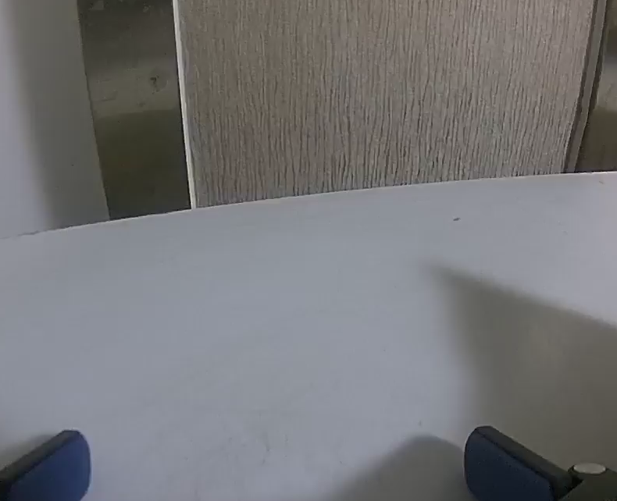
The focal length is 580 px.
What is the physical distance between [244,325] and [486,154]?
0.844 feet

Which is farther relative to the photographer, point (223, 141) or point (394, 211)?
point (223, 141)

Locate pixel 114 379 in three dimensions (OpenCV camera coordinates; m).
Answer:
(-0.063, 0.041, 0.177)

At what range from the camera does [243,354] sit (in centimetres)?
18.9

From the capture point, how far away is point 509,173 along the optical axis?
403 mm

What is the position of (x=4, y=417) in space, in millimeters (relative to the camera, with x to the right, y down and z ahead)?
(-97, 52, 161)

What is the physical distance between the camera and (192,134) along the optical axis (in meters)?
0.341

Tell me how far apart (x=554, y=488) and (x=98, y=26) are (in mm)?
297

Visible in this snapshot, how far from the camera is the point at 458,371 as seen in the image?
0.604 feet

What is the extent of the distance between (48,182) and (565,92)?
370mm

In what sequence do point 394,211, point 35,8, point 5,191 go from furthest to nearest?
point 5,191 → point 35,8 → point 394,211

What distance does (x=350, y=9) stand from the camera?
1.045 ft

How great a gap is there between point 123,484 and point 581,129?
38.7cm

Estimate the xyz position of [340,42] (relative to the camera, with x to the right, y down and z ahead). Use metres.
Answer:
(0.020, -0.124, 0.329)

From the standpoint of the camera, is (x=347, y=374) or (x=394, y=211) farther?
(x=394, y=211)

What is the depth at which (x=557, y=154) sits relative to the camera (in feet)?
1.323

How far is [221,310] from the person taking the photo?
0.207 metres

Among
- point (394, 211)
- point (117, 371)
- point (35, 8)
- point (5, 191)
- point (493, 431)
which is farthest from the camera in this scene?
point (5, 191)

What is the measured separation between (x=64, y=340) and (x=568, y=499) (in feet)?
0.559

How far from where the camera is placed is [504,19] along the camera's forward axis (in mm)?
338

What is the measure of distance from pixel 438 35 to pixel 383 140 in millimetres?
78

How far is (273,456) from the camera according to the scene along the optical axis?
0.511 feet
